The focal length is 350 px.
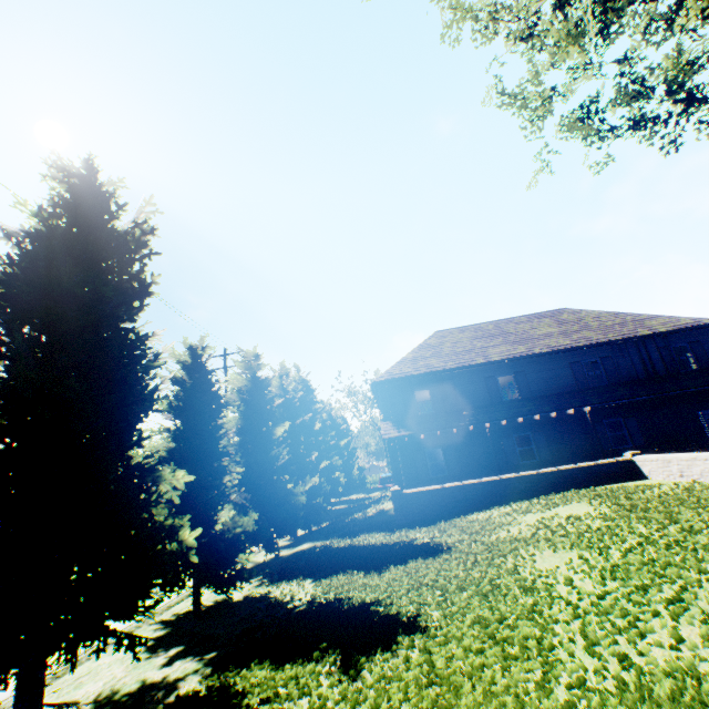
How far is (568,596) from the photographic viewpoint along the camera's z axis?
5398mm

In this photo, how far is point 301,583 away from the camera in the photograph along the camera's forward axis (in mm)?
11766

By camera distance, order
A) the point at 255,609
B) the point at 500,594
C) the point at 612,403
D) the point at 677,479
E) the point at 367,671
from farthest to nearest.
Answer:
the point at 612,403 > the point at 677,479 > the point at 255,609 > the point at 500,594 > the point at 367,671

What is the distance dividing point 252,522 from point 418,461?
420 inches

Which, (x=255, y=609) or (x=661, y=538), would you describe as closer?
(x=661, y=538)

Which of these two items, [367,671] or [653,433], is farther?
[653,433]

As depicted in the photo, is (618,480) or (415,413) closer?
(618,480)

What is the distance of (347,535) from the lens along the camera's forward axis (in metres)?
16.6

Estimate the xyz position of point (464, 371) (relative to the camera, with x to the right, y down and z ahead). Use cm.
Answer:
(671, 105, 2158)

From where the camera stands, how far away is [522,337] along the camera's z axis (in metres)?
23.7

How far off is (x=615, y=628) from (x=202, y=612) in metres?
11.5

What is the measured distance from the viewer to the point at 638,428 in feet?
64.0

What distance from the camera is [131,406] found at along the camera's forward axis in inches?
293

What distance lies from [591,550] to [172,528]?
856 centimetres

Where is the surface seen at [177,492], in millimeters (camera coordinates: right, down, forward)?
(-3987, 3112, 8000)

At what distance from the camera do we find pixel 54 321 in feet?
25.6

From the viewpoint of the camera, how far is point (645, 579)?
5.32 metres

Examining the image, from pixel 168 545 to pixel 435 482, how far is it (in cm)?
1524

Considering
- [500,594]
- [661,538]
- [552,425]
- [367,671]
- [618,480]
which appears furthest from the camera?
[552,425]

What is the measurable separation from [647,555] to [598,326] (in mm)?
20744

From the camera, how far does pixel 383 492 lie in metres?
26.8

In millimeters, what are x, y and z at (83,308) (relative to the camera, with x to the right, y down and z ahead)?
(-5942, -1009, 7777)

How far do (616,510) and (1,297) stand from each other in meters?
15.3
